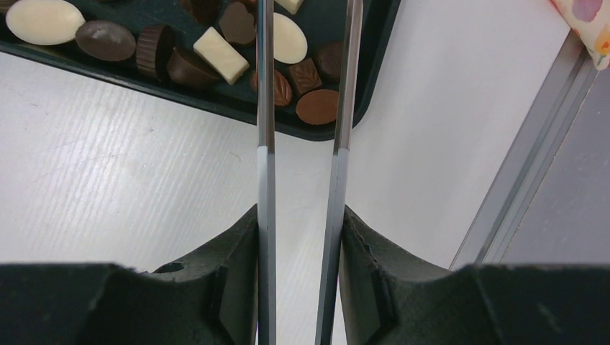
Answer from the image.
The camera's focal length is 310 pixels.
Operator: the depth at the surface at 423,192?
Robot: 10.4 in
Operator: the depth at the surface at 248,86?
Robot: 9.0 in
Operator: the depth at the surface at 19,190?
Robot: 8.6 in
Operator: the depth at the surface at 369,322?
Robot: 2.7 in
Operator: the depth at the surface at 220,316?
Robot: 2.5 in
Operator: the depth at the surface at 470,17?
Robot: 9.8 in
